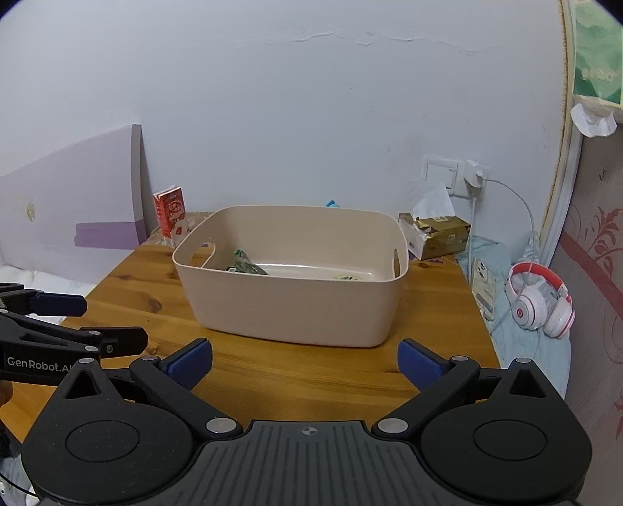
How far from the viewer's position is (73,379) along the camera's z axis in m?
0.061

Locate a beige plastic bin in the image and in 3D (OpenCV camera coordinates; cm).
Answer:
(296, 308), at (-1.7, 3.8, 31.9)

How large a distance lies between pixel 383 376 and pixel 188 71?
2.626ft

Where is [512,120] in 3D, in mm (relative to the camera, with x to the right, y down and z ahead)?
(485, -371, 505)

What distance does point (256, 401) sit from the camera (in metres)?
0.303

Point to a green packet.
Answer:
[246,266]

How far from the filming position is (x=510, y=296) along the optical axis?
0.508 m

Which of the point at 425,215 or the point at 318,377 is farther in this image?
the point at 425,215

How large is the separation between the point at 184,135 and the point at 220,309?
0.582 metres

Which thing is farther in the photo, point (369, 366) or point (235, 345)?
point (235, 345)

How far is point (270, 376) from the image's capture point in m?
0.334

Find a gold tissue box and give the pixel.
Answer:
[442, 237]

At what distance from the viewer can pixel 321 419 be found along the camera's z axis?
0.286 m

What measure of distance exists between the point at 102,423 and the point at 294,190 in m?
0.716

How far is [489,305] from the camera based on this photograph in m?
0.515

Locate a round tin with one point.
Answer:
[347, 277]

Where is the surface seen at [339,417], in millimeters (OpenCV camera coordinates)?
(30, 155, 287)

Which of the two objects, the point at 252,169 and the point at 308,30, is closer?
the point at 308,30

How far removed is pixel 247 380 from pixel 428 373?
275 millimetres

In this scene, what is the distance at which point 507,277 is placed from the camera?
53.4 cm

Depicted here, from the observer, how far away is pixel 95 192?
2.344ft
